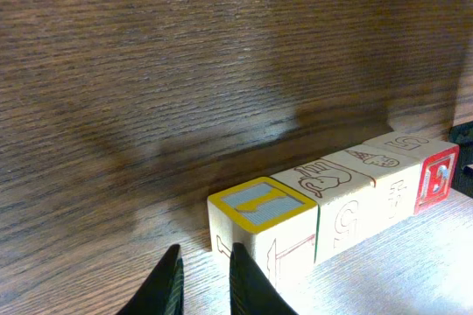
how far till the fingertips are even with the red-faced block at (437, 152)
Ignoring sideways offset, the red-faced block at (437, 152) is ahead of the fingertips along the approach axis by 4 centimeters.
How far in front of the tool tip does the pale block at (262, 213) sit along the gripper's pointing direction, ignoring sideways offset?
For the fingertips to be even with the pale block at (262, 213), the arm must advance 1 centimeter.
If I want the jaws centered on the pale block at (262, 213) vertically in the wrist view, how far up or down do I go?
In gripper coordinates, the vertical delta from the gripper's pointing axis to the pale block at (262, 213) is 1 centimeter up.
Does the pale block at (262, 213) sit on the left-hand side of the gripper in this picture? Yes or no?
no
